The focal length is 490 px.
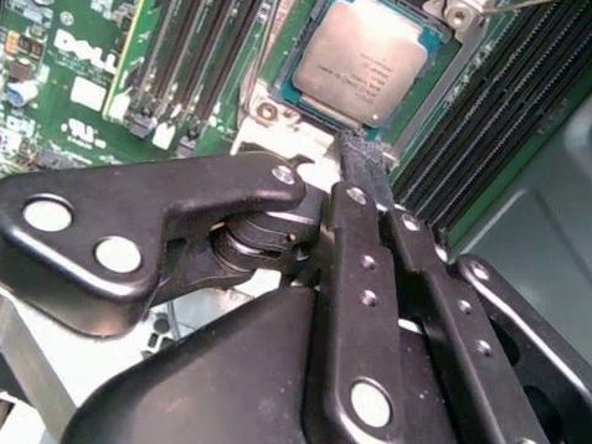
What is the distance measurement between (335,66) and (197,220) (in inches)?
4.58

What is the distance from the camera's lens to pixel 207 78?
0.657ft

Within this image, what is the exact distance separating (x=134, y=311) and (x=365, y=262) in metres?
0.044

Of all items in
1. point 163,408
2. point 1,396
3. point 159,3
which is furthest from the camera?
point 1,396

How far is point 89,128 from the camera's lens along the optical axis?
0.724ft

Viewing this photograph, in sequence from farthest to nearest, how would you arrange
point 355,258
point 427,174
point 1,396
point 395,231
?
point 1,396, point 427,174, point 395,231, point 355,258

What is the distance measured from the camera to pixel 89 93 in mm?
210

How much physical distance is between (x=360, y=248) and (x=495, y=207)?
15.3 cm

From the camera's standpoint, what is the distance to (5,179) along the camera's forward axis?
7.2 centimetres

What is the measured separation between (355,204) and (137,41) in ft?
0.356

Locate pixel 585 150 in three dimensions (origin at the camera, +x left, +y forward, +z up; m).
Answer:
(-0.117, 0.191, 0.029)

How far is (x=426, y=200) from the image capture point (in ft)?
0.744

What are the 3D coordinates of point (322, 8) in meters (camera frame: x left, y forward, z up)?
(-0.010, 0.180, 0.081)

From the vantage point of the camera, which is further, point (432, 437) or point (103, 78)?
point (103, 78)

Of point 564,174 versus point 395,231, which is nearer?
point 395,231

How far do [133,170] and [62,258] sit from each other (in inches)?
1.06

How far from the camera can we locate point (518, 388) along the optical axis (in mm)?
79

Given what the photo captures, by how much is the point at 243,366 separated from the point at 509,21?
6.82 inches

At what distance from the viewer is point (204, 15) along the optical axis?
18.5 centimetres

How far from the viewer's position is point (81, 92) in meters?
0.210

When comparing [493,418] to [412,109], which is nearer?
[493,418]

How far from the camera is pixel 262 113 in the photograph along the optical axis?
20.4 centimetres

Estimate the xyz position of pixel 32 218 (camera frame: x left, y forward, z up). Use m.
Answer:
(0.036, 0.068, 0.000)
